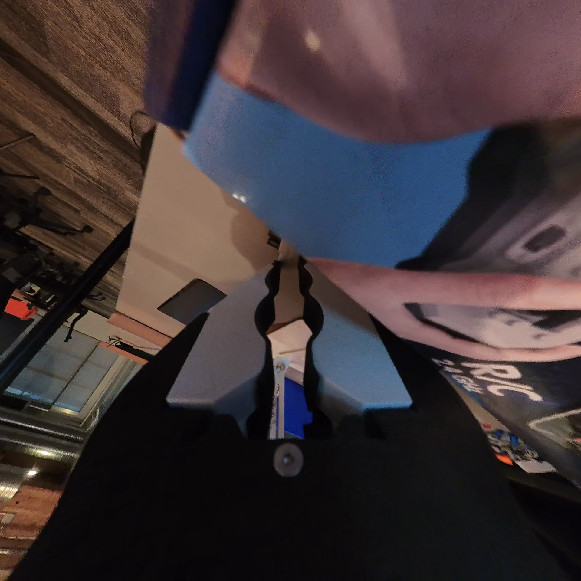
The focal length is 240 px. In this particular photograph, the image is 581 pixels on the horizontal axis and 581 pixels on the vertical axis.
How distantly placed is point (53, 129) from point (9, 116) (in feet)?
0.86

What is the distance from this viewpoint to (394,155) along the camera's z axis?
0.03 meters

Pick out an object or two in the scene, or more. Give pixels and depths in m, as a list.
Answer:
- blue box [330, 195]: 0.041 m

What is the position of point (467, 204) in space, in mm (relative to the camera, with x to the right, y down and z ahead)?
(23, -11, 32)

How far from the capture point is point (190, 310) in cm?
35.4

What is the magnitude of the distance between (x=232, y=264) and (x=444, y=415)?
16.1cm

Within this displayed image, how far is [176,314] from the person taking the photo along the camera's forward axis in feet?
1.32

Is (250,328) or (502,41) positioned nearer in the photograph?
(502,41)

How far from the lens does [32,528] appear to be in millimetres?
3420

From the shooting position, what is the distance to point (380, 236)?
4.3cm

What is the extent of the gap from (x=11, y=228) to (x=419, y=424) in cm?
289.5

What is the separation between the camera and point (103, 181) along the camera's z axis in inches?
57.97

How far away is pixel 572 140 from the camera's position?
0.02 metres

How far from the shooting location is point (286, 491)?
4.5 centimetres

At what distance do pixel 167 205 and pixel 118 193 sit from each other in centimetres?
178.5

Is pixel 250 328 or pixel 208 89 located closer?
pixel 208 89

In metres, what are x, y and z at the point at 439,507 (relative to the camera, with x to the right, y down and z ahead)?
(0.026, 0.038, 0.043)

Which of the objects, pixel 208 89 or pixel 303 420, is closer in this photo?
pixel 208 89
